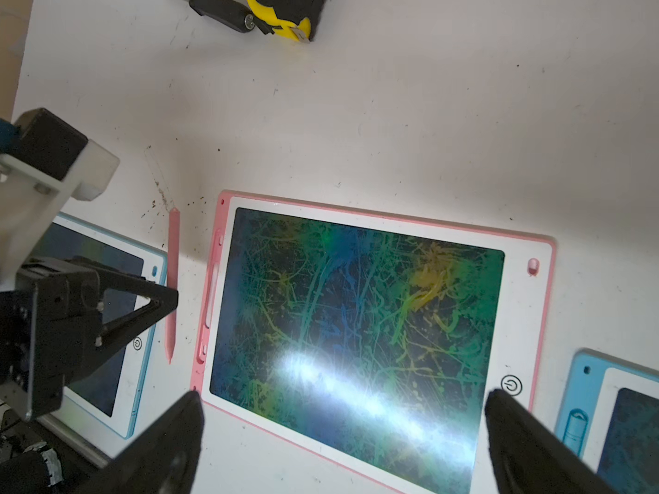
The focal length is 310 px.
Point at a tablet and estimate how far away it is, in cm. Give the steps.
Position in the image: (368, 318)
Edges: (199, 333), (533, 382)
Size in the image = √((533 − 199)² + (382 − 333)²) = 338 px
Actual size ≈ 27.9 cm
Distance = focal length × actual size ÷ size in the image = 310 × 27.9 ÷ 338 = 25.6 cm
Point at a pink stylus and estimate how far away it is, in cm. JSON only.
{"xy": [173, 212], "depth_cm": 32.3}
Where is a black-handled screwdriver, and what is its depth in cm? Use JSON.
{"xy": [226, 11], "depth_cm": 29.5}
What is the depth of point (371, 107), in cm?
25.9
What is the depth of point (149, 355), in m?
0.326
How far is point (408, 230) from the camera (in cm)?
24.3
